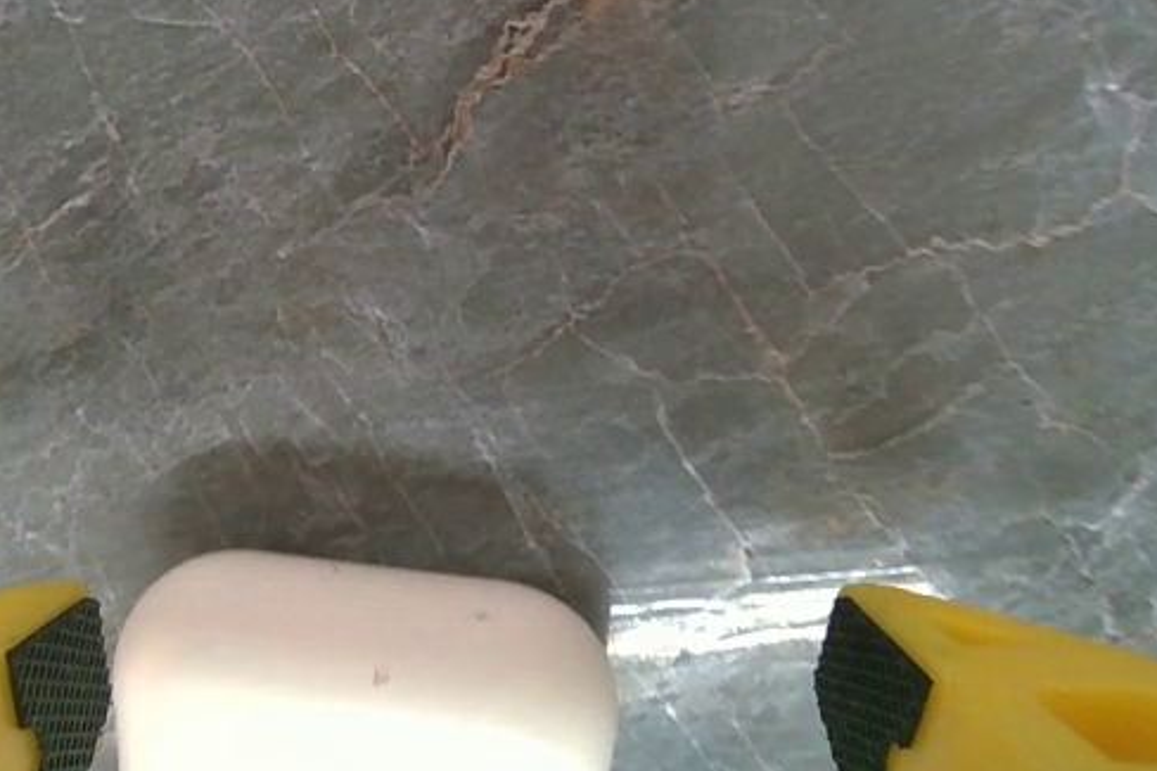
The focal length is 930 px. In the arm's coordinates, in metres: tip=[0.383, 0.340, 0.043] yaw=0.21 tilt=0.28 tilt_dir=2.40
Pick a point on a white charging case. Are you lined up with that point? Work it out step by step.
White charging case: at (366, 715)
Where the gripper would land: (490, 519)
Offset right in the picture ≈ -0.011 m
Offset up in the picture ≈ -0.014 m
Picture right, in the arm's axes = (cos(yaw), sin(yaw)) = (cos(0.21), sin(0.21)) = (0.978, 0.208)
Picture up, in the arm's axes = (-sin(yaw), cos(yaw)) = (-0.208, 0.978)
Move = offset right · picture right + offset up · picture up = -0.011 · (0.978, 0.208) + (-0.014) · (-0.208, 0.978) = (-0.008, -0.016) m
Goal = tip + move = (0.383, 0.340) + (-0.008, -0.016) = (0.375, 0.324) m
Length of the move = √((-0.008)² + (-0.016)²) = 0.018 m
Lined up (within 0.02 m)? 0.018 < 0.02, so yes
